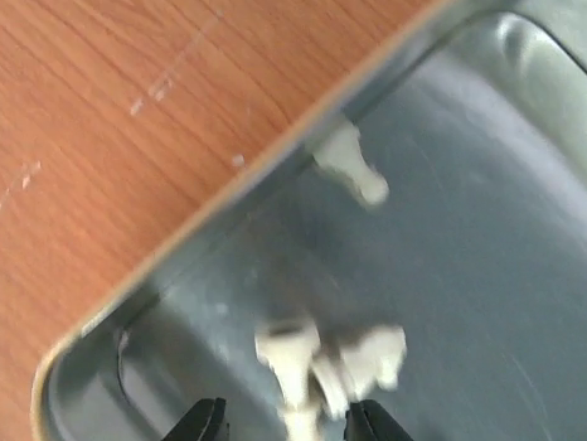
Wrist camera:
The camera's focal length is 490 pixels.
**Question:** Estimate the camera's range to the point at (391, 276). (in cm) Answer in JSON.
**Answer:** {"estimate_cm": 16.0}

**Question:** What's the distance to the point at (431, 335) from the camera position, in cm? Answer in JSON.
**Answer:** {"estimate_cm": 15.8}

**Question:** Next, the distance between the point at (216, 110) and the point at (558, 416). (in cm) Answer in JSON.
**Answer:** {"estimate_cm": 15.0}

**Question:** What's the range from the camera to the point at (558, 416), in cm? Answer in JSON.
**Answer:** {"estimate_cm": 15.3}

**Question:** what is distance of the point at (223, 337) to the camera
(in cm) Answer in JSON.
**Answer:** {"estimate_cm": 16.1}

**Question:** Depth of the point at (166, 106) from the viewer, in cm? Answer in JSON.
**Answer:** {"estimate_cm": 17.1}

